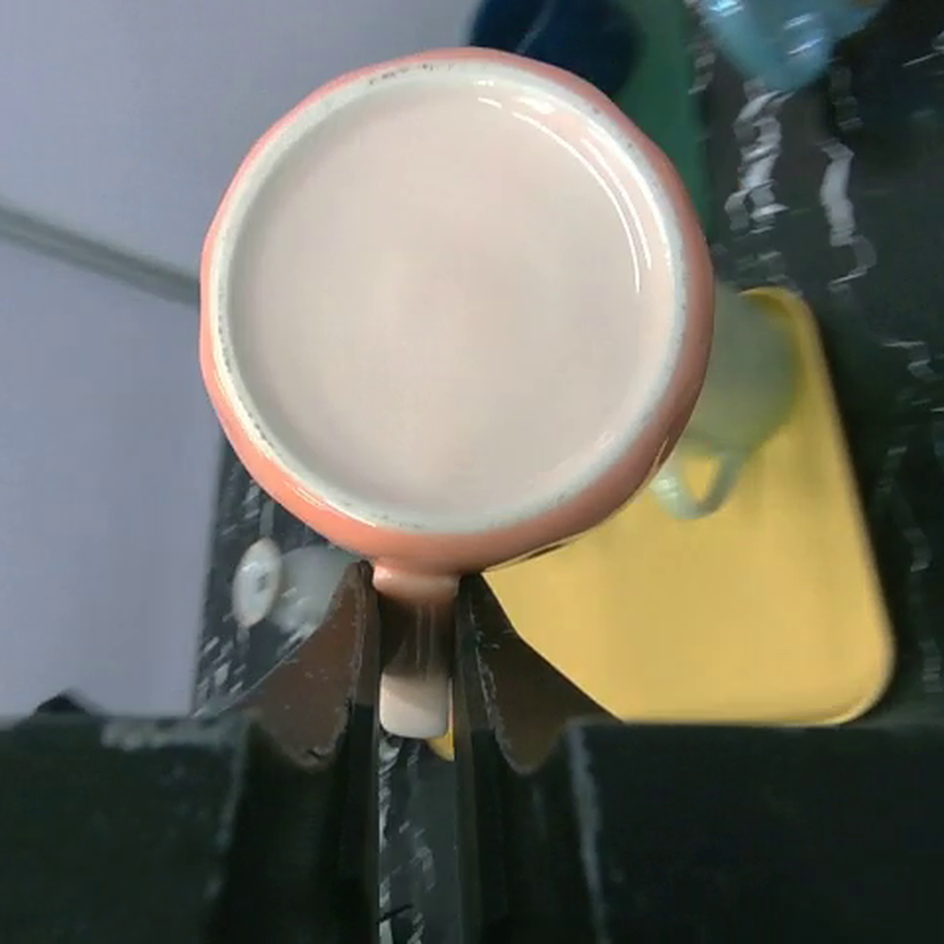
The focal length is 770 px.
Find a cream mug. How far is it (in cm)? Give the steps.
Location: (459, 286)
Endpoints: (290, 510), (618, 108)
Apparent size = sqrt((618 - 290)^2 + (510 - 108)^2) = 519 px
Real size ≈ 7.7 cm
Distance = focal length * real size / apparent size = 770 * 7.7 / 519 = 11.4 cm
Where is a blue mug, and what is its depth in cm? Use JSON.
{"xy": [779, 40], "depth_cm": 37.4}
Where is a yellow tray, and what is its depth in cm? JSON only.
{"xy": [740, 614], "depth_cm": 38.0}
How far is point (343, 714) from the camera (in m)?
0.08
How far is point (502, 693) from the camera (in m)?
0.09
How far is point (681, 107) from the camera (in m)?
0.48
